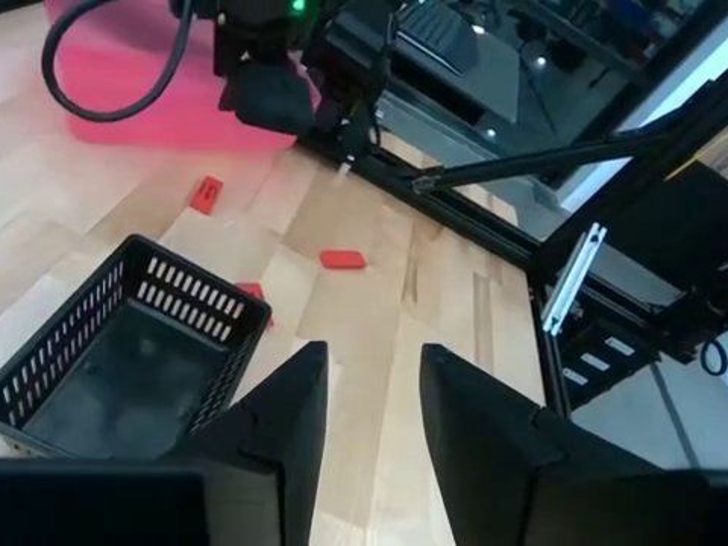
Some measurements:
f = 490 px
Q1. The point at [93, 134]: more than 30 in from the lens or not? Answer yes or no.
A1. no

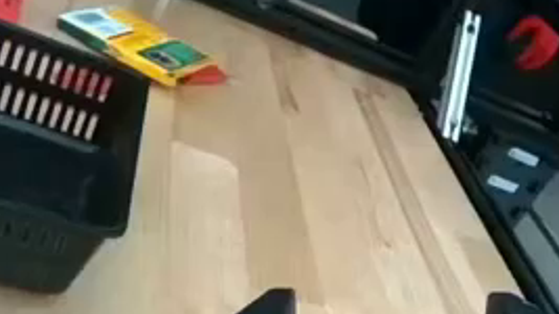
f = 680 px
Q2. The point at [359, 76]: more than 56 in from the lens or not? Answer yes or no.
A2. no

